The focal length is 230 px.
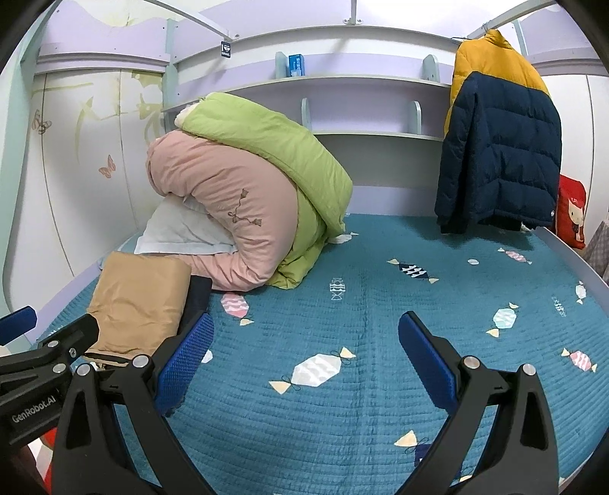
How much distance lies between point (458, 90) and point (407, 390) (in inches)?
32.82

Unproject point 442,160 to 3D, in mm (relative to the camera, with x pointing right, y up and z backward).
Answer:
(467, 299, -659)

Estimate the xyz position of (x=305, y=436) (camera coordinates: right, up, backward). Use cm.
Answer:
(0.0, -29.6, -28.3)

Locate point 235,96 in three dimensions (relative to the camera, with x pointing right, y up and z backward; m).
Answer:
(-0.232, 0.501, -0.632)

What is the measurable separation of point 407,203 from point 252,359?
3.095 ft

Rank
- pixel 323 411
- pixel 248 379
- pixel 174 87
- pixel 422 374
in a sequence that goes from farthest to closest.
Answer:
pixel 174 87, pixel 248 379, pixel 323 411, pixel 422 374

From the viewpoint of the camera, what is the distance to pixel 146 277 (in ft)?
1.31

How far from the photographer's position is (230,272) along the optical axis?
566 millimetres

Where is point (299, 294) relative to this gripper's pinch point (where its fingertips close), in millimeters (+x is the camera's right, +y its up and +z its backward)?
(-15, -85, -483)

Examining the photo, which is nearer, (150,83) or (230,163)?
(230,163)

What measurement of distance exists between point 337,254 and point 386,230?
0.28 meters

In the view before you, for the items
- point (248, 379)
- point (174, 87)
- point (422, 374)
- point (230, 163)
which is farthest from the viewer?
point (174, 87)

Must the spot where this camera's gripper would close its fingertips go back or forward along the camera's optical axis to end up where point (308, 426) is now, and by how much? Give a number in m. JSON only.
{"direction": "forward", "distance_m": 0.170}

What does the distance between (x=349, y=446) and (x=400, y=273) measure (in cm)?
51.3

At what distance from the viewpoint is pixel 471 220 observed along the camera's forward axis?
65.0 cm

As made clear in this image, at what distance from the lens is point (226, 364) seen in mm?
414

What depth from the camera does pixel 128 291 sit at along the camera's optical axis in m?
0.37

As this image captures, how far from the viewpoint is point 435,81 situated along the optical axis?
640 millimetres

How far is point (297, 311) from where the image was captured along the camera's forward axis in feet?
1.83

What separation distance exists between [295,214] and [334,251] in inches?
9.93

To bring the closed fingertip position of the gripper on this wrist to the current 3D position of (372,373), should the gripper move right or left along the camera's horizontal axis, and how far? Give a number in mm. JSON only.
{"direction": "right", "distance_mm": 124}

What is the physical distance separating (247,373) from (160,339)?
0.579 feet

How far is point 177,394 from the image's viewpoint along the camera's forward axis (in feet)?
0.22

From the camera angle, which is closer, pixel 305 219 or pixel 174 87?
pixel 305 219

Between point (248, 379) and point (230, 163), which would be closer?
point (248, 379)

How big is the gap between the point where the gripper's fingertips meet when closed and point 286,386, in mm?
327

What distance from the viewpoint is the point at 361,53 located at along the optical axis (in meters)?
0.73
